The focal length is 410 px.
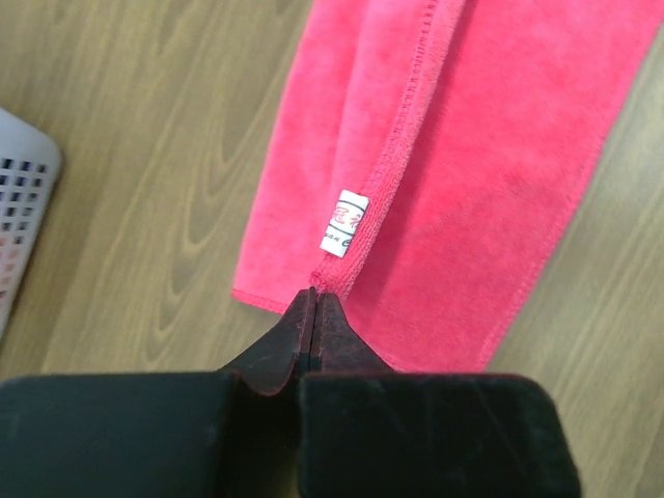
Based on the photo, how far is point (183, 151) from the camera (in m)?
0.263

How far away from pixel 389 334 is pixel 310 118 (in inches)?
5.19

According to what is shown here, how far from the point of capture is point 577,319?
204mm

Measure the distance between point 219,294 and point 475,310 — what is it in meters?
0.154

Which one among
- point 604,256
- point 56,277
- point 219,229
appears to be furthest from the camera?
point 56,277

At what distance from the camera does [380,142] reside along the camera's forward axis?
21.4 centimetres

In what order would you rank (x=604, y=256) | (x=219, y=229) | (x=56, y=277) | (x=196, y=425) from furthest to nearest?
(x=56, y=277) > (x=219, y=229) > (x=604, y=256) > (x=196, y=425)

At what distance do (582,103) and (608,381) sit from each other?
140mm

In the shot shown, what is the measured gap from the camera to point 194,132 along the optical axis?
261 millimetres

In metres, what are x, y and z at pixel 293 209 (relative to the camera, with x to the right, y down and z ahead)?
(-0.025, -0.027, 0.240)

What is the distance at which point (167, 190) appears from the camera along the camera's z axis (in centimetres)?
26.7

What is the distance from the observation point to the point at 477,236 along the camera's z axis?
0.703ft

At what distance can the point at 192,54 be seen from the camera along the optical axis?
26.1 centimetres

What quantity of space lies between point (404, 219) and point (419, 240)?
14 millimetres

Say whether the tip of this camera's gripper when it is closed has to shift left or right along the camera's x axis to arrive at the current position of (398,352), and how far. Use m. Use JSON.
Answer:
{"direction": "right", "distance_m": 0.041}

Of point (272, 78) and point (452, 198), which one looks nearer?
point (452, 198)

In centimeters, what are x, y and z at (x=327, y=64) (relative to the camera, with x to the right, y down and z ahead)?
(-0.4, -11.0, 23.3)

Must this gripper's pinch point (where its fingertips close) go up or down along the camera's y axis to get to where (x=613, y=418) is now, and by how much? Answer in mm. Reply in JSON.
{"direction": "down", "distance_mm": 66}

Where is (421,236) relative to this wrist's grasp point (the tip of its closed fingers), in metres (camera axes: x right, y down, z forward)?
(0.053, -0.026, 0.071)

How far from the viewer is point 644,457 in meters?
0.197

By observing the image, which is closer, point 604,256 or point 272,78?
point 604,256

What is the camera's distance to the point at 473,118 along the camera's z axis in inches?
8.44

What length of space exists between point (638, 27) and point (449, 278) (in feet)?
0.495

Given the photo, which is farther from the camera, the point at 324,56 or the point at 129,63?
the point at 129,63

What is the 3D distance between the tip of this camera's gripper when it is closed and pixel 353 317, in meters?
0.083

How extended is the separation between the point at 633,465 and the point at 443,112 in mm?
202

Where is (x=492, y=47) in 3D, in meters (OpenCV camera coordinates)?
(0.083, -0.109, 0.212)
